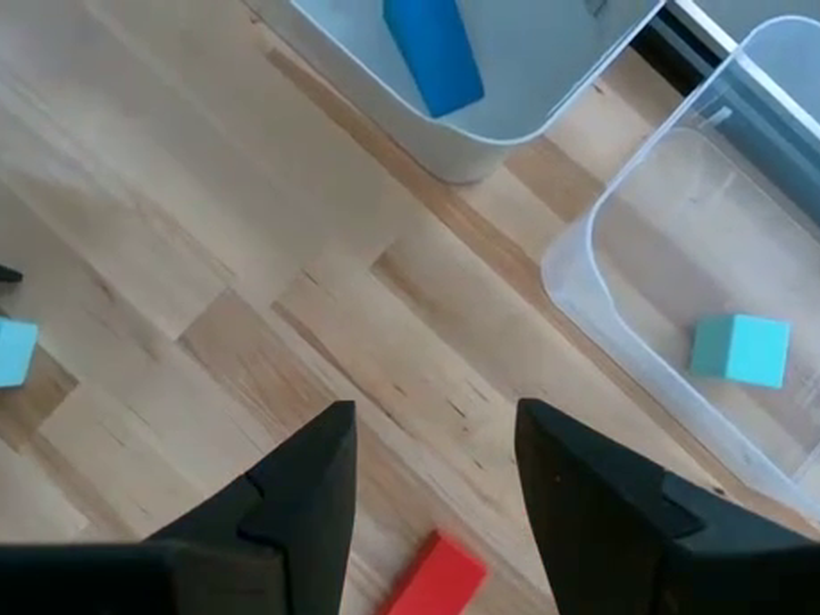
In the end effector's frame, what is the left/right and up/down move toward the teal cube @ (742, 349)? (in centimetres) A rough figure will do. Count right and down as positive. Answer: 15, 5
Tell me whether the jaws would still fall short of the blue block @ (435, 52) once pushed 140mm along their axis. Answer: yep
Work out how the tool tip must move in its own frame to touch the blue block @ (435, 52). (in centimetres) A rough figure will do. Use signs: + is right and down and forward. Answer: 1, -8, 22
